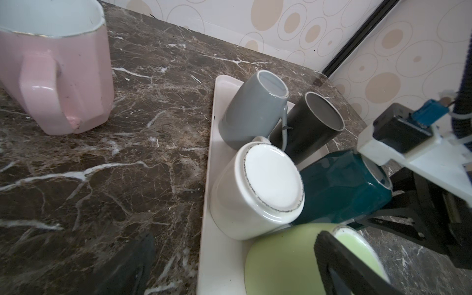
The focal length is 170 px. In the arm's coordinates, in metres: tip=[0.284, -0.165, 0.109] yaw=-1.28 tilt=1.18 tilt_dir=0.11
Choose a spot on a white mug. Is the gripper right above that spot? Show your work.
White mug: pixel (256, 194)
Spot straight below the gripper: (191, 264)
Error right in the image ~ 0.030 m
Error up in the image ~ 0.040 m
Image right, in the arm's axes = (cos(yaw), sin(yaw)) = (cos(-1.28), sin(-1.28)) = (0.287, -0.958)
Image up, in the arm's axes = (-sin(yaw), cos(yaw)) = (0.958, 0.287)
Move = error right * image right + error up * image up = 0.030 * (0.287, -0.958) + 0.040 * (0.958, 0.287) = (0.047, -0.017) m
Target = tip + move = (0.284, -0.165) + (0.047, -0.017) = (0.331, -0.182) m
Length of the move = sqrt(0.047**2 + (-0.017)**2) = 0.050 m
Lined up (within 0.02 m)? 0.050 >= 0.02, so no
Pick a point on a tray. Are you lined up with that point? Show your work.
Tray: pixel (223, 252)
Spot straight below the gripper: (191, 264)
Error right in the image ~ 0.034 m
Error up in the image ~ 0.011 m
Image right, in the arm's axes = (cos(yaw), sin(yaw)) = (cos(-1.28), sin(-1.28)) = (0.287, -0.958)
Image up, in the arm's axes = (-sin(yaw), cos(yaw)) = (0.958, 0.287)
Move = error right * image right + error up * image up = 0.034 * (0.287, -0.958) + 0.011 * (0.958, 0.287) = (0.020, -0.029) m
Target = tip + move = (0.284, -0.165) + (0.020, -0.029) = (0.304, -0.194) m
Length of the move = sqrt(0.020**2 + (-0.029)**2) = 0.035 m
Lined up (within 0.02 m)? 0.035 >= 0.02, so no
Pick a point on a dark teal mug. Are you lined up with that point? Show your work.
Dark teal mug: pixel (348, 185)
Spot straight below the gripper: (191, 264)
Error right in the image ~ 0.142 m
Error up in the image ~ 0.062 m
Image right, in the arm's axes = (cos(yaw), sin(yaw)) = (cos(-1.28), sin(-1.28)) = (0.287, -0.958)
Image up, in the arm's axes = (-sin(yaw), cos(yaw)) = (0.958, 0.287)
Move = error right * image right + error up * image up = 0.142 * (0.287, -0.958) + 0.062 * (0.958, 0.287) = (0.100, -0.118) m
Target = tip + move = (0.284, -0.165) + (0.100, -0.118) = (0.384, -0.283) m
Length of the move = sqrt(0.100**2 + (-0.118)**2) = 0.155 m
Lined up (within 0.02 m)? 0.155 >= 0.02, so no
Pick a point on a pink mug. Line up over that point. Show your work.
Pink mug: pixel (54, 51)
Spot straight below the gripper: (191, 264)
Error right in the image ~ -0.133 m
Error up in the image ~ 0.100 m
Image right, in the arm's axes = (cos(yaw), sin(yaw)) = (cos(-1.28), sin(-1.28)) = (0.287, -0.958)
Image up, in the arm's axes = (-sin(yaw), cos(yaw)) = (0.958, 0.287)
Move = error right * image right + error up * image up = -0.133 * (0.287, -0.958) + 0.100 * (0.958, 0.287) = (0.058, 0.156) m
Target = tip + move = (0.284, -0.165) + (0.058, 0.156) = (0.342, -0.009) m
Length of the move = sqrt(0.058**2 + 0.156**2) = 0.166 m
Lined up already (within 0.02 m)? 0.166 >= 0.02, so no
